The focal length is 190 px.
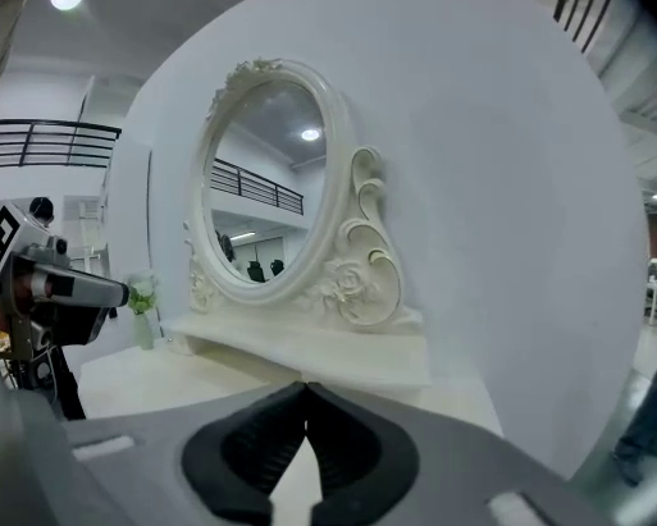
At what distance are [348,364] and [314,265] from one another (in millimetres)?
197

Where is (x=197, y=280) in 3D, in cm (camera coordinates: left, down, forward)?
(42.0, 5.0, 54.2)

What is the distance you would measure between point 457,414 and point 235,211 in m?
0.68

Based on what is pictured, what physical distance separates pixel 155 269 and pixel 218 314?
73.8 centimetres

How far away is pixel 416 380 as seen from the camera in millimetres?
188

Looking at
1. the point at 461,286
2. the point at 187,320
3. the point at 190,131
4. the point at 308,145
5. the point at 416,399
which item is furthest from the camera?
the point at 190,131

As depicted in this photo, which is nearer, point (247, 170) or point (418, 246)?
point (418, 246)

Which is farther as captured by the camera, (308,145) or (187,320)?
(187,320)

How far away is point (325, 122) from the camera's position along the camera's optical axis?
0.36 metres

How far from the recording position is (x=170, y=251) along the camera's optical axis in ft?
2.41

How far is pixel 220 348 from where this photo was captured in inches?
19.09

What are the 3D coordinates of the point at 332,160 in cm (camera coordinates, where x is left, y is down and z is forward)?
(-1.0, -19.6, 35.4)

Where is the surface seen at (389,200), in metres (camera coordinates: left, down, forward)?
(-0.112, -0.115, 0.346)

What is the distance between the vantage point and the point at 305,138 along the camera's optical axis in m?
0.42

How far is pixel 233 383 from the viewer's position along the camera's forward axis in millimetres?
322

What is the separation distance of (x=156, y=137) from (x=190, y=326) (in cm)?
130.1

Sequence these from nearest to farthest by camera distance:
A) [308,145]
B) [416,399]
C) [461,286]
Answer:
[416,399]
[461,286]
[308,145]

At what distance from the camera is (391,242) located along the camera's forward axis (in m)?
0.36

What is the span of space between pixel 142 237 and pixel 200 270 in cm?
78.8

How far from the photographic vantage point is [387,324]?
32.4 centimetres

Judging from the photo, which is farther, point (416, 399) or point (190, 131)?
point (190, 131)

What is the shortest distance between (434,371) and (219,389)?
42.4 centimetres

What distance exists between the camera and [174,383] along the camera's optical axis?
298mm
